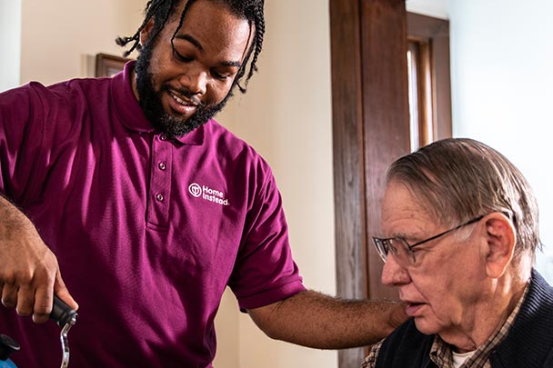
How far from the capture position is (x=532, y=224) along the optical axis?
151 cm

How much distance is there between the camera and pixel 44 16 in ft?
10.3

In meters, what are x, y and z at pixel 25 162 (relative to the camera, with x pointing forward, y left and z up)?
(1.81, 0.47, 0.04)

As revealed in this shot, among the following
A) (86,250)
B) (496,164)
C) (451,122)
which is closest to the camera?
(496,164)

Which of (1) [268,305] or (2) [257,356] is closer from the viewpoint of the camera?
(1) [268,305]

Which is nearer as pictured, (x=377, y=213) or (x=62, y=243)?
(x=62, y=243)

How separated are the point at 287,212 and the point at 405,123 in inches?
19.9

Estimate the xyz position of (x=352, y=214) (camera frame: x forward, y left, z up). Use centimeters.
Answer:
(313, -24, -10)

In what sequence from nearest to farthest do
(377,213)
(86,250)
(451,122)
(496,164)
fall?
(496,164) → (86,250) → (377,213) → (451,122)

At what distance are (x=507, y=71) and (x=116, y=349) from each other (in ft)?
10.0

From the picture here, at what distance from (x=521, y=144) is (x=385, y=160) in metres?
1.40

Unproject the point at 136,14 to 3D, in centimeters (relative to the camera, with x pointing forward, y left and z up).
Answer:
(338, 48, 59)

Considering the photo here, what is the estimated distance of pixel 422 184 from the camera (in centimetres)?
150

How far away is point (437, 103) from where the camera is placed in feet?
14.8

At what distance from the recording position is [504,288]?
4.90ft

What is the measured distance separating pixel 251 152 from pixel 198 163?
5.8 inches

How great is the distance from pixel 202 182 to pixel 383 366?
56 centimetres

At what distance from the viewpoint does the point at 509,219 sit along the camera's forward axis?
1.47 meters

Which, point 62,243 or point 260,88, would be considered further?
point 260,88

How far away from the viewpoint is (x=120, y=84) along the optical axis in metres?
1.95

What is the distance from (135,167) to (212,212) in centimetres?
19

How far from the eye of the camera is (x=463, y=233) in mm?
1475

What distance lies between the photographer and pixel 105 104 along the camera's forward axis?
6.31 ft
